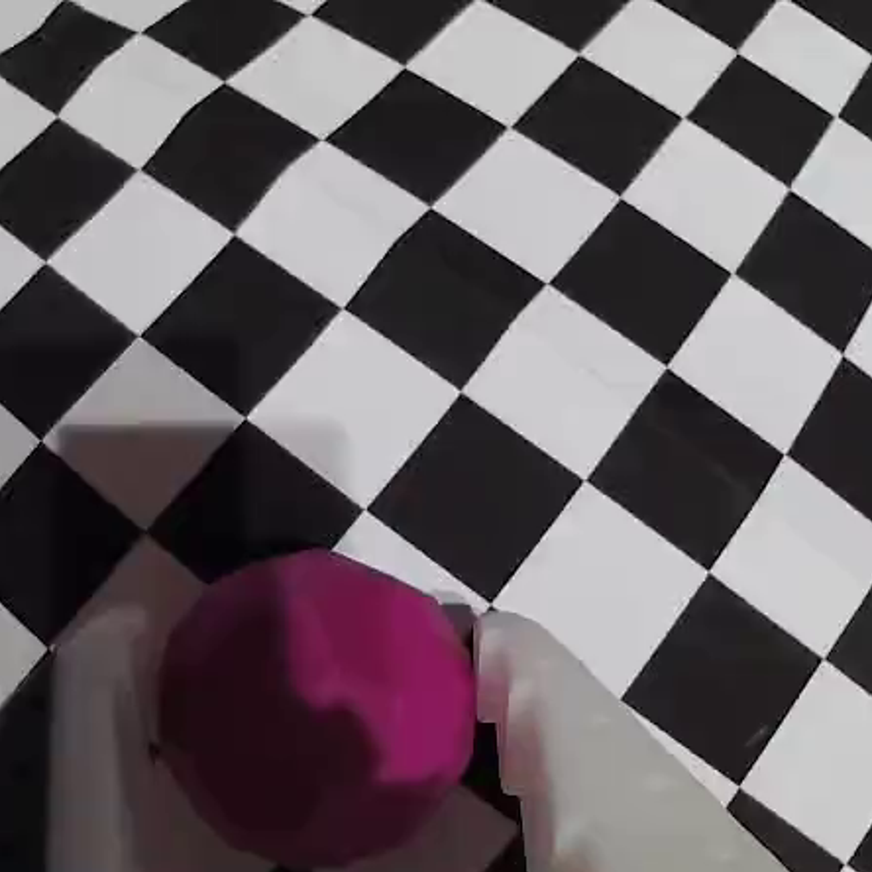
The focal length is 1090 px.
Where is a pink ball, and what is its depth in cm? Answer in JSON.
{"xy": [317, 721], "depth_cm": 11.0}
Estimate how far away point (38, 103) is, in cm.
16.2
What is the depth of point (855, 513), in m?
0.135
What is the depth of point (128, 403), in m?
0.144
